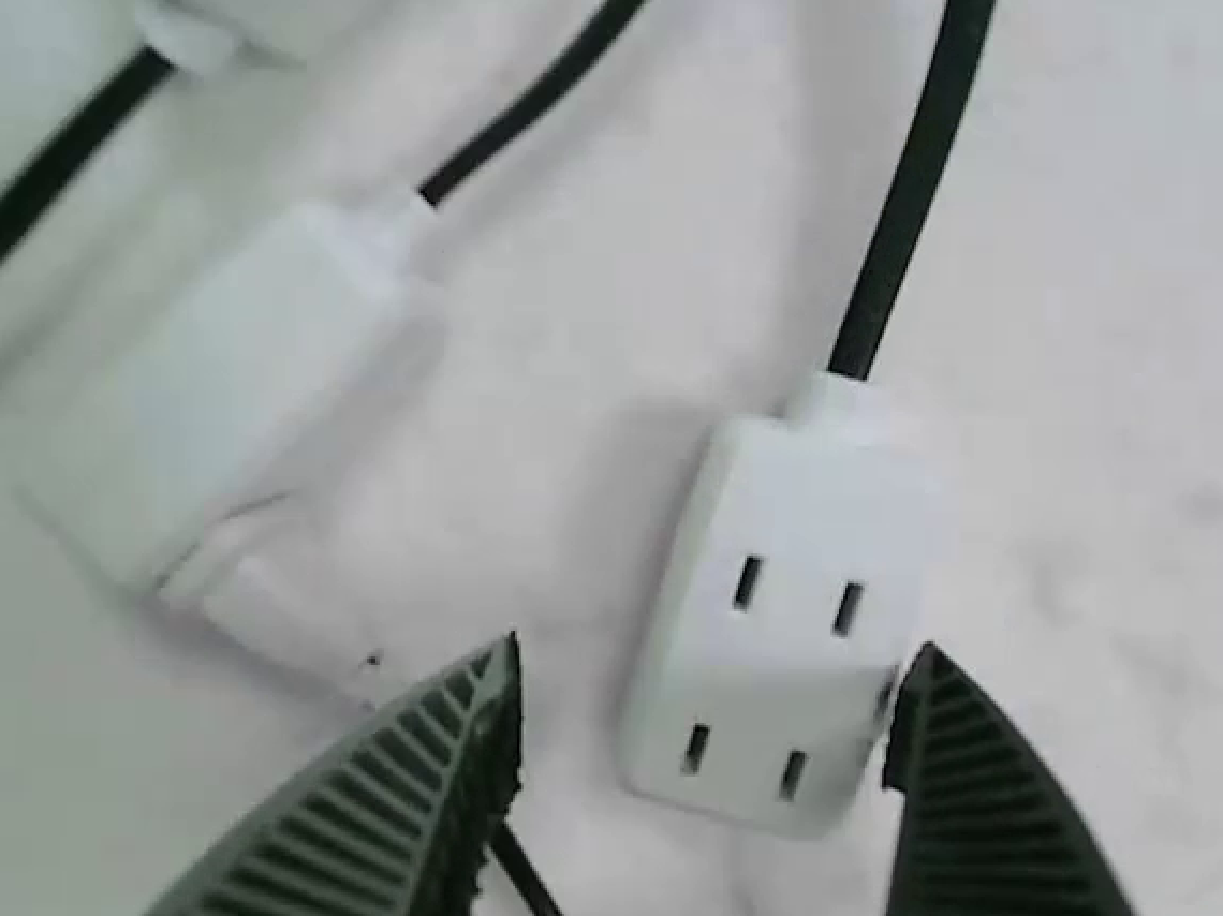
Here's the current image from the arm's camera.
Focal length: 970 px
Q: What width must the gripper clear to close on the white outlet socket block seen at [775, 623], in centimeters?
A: 3.1 centimeters
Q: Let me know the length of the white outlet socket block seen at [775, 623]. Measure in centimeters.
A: 5.8 centimeters
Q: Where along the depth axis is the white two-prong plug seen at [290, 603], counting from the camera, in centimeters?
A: 11.8 centimeters
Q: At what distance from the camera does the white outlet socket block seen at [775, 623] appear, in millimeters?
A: 120 millimeters
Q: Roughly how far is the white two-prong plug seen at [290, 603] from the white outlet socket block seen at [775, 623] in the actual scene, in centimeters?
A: 6.0 centimeters
